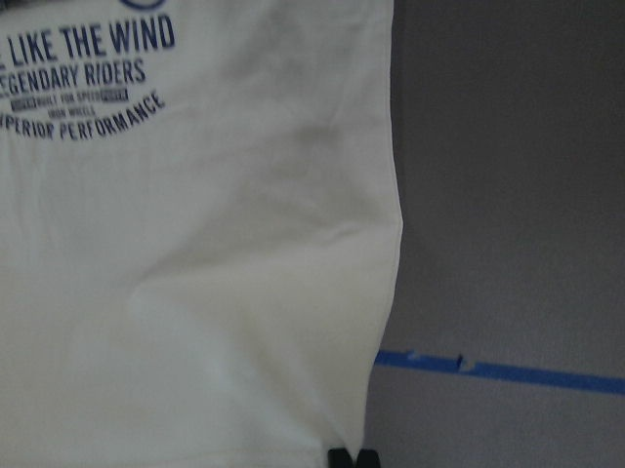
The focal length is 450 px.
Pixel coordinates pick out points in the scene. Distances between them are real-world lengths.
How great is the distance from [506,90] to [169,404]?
273 mm

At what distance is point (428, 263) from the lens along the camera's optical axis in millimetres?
255

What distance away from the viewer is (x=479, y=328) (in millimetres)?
260

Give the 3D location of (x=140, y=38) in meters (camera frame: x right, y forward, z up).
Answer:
(-0.097, 0.252, 0.109)

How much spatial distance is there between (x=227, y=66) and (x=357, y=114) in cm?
7.6

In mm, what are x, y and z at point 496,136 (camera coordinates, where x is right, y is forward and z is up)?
(92, 226, 48)

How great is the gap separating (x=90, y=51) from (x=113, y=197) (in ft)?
0.29

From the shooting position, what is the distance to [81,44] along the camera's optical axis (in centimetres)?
26.3

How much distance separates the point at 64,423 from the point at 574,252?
0.36 meters

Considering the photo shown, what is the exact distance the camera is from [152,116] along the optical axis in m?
0.27

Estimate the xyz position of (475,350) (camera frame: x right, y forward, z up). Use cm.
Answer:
(9.5, 26.5, -6.9)

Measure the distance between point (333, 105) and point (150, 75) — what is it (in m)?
0.11

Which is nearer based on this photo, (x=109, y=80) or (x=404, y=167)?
(x=404, y=167)

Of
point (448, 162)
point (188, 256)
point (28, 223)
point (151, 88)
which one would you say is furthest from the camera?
point (28, 223)

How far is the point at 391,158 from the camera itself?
0.791ft

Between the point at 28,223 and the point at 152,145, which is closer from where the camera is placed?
the point at 152,145

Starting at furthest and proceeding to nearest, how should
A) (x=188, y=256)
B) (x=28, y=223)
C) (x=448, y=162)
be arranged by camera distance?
(x=28, y=223) > (x=188, y=256) > (x=448, y=162)

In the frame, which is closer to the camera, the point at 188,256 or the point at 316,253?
the point at 316,253

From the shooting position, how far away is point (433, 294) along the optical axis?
10.25 inches

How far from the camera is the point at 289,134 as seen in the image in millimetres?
252

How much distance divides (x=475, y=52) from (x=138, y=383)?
28.9cm

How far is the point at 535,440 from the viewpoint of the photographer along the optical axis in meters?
0.27

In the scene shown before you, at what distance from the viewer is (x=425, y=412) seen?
11.24 inches
